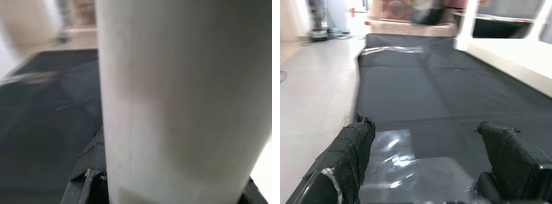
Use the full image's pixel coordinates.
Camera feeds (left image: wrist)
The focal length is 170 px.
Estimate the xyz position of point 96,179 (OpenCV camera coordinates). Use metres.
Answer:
(-0.015, 0.029, 0.064)

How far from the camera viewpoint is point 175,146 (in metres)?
0.05

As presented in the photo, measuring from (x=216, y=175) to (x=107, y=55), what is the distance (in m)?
0.05

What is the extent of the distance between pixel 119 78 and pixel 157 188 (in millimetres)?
41

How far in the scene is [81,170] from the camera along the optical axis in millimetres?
66

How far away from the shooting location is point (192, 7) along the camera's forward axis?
3.8 cm

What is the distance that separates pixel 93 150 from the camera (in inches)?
2.83

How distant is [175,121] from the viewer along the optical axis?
0.05 meters

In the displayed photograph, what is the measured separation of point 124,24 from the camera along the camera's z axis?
43mm

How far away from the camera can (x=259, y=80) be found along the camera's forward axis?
0.04 meters

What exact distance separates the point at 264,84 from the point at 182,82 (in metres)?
0.02

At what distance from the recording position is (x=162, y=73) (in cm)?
4.4

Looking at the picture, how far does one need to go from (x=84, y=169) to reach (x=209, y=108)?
0.166 ft

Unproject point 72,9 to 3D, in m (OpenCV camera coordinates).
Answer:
(-0.344, -0.487, 0.918)

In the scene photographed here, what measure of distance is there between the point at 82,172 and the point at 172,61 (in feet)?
0.17

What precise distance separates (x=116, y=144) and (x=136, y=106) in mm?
17

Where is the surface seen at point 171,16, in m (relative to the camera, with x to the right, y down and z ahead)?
(0.008, -0.019, 0.039)

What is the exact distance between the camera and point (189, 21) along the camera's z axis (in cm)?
3.9
